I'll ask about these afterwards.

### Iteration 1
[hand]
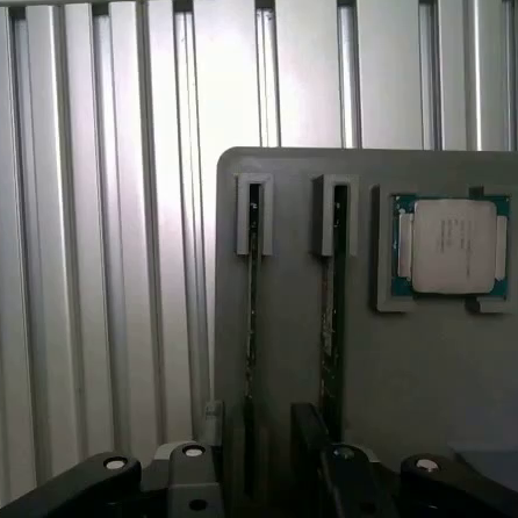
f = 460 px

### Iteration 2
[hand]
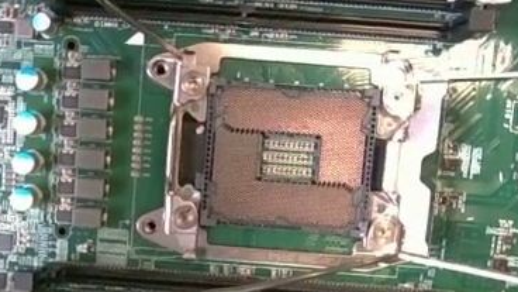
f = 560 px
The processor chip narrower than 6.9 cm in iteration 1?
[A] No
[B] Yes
B
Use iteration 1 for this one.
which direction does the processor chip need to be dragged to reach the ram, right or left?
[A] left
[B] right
A
